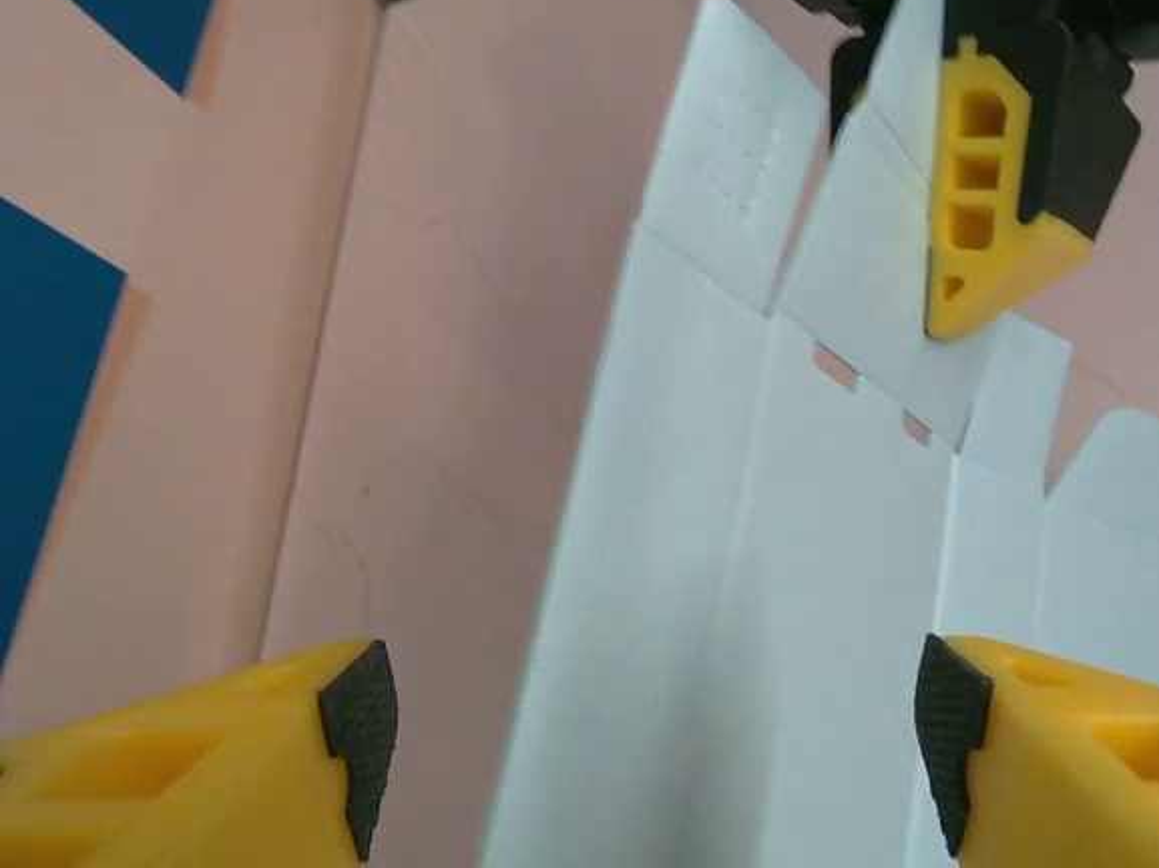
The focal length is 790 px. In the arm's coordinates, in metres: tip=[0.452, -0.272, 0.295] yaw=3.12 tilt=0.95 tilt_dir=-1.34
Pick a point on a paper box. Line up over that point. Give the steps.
Paper box: pixel (804, 567)
Going straight down, the gripper lands at: (779, 714)
Error right in the image ≈ 0.007 m
Error up in the image ≈ 0.028 m
Image right, in the arm's axes = (cos(yaw), sin(yaw)) = (cos(3.12), sin(3.12)) = (-1.000, 0.022)
Image up, in the arm's axes = (-sin(yaw), cos(yaw)) = (-0.022, -1.000)
Move = error right × image right + error up × image up = 0.007 × (-1.000, 0.022) + 0.028 × (-0.022, -1.000) = (-0.008, -0.028) m
Target = tip + move = (0.452, -0.272) + (-0.008, -0.028) = (0.444, -0.300) m
Length of the move = √((-0.008)² + (-0.028)²) = 0.029 m
Lined up before moving (within 0.02 m)? 0.029 ≥ 0.02, so no
